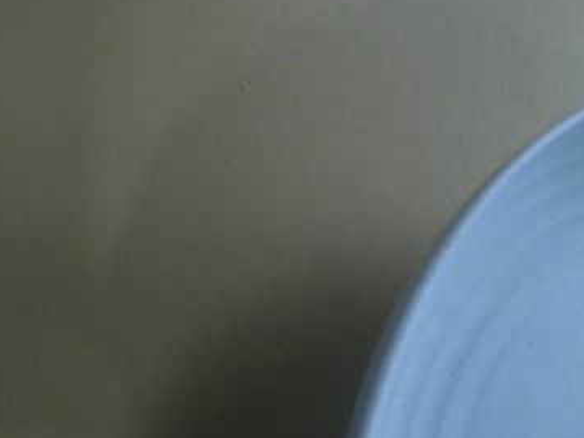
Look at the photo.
How far does the point at (116,178) lie from the point of view of this shot?
Answer: ~192 millimeters
How far does the point at (210,349) lie from the point of view of this shot?
Answer: ~199 millimeters
How far does the point at (524,354) lie from the point of view of this shot?
Answer: ~181 millimeters
How far does the point at (529,82) lie from the point of view of this shot?
Answer: ~248 millimeters
How far does the point at (415,324) lie from the point of view of this shot?
Answer: ~142 millimeters
